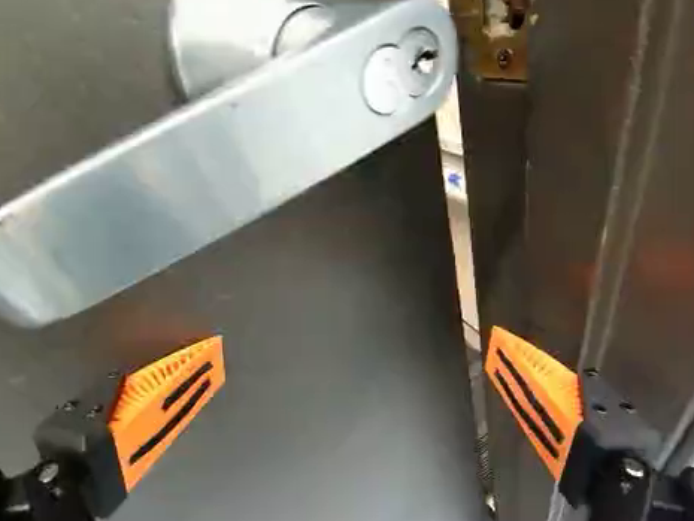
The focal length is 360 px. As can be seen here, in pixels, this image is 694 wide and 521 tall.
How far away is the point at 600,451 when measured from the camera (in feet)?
0.355

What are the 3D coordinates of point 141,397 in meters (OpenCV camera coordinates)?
(-0.074, 0.049, 0.128)

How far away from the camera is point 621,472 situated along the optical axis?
10.2 cm

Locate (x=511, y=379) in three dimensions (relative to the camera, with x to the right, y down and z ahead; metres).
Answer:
(0.073, 0.053, 0.160)

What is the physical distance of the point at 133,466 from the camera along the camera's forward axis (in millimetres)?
120

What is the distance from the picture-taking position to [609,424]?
118mm

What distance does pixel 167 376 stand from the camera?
140 mm

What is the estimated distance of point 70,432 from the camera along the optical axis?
10.8 cm

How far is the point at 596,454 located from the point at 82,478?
15.3 centimetres

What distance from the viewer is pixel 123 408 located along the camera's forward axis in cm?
12.2

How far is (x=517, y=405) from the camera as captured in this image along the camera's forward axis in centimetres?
15.5

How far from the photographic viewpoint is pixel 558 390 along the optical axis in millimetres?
131

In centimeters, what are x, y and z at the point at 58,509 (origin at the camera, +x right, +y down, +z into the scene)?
(-7.5, 6.5, 9.1)
